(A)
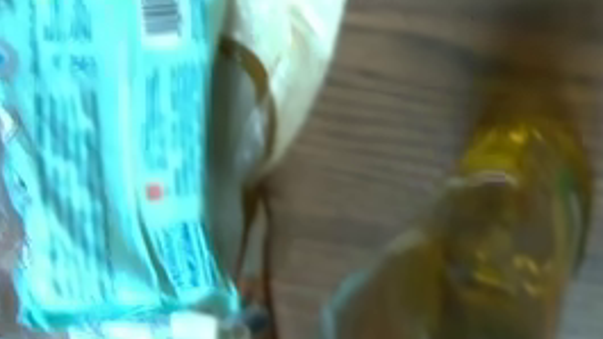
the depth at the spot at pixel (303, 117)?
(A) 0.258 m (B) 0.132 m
(A)
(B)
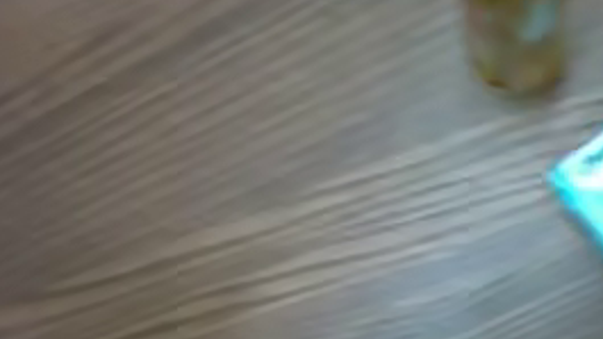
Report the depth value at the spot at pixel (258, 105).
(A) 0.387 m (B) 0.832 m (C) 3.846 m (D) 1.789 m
(A)
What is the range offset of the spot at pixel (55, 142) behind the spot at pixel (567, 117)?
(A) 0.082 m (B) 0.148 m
(A)
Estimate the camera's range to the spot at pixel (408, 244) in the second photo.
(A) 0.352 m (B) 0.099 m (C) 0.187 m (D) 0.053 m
(A)
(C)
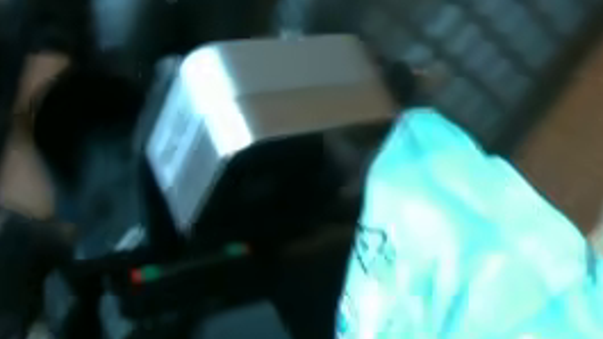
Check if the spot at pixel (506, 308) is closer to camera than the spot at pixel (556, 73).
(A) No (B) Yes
(B)
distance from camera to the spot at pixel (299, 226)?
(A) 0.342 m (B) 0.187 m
(B)
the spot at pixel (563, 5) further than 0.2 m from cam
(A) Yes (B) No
(A)
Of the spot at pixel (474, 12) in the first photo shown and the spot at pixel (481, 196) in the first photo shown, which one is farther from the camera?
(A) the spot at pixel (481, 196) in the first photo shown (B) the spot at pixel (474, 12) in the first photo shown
(B)
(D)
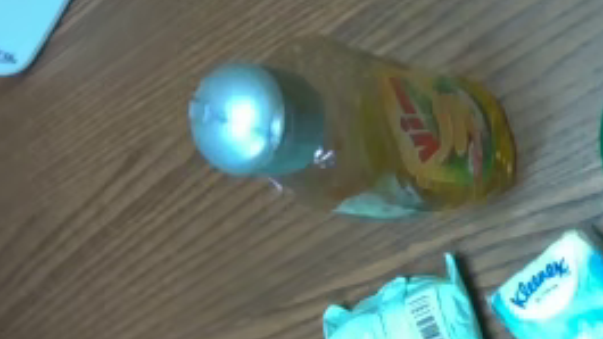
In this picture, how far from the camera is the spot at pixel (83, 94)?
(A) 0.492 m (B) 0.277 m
(A)
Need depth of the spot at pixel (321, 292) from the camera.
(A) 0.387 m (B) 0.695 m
(A)
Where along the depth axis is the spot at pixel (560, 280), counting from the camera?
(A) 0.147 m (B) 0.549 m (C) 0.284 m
(C)
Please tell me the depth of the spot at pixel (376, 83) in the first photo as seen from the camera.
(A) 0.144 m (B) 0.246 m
(B)
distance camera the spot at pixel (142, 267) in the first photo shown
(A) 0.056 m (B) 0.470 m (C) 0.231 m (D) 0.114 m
(C)
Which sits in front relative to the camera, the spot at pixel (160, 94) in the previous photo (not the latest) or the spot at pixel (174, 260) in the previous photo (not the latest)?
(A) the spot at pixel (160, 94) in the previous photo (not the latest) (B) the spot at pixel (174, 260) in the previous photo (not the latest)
(A)
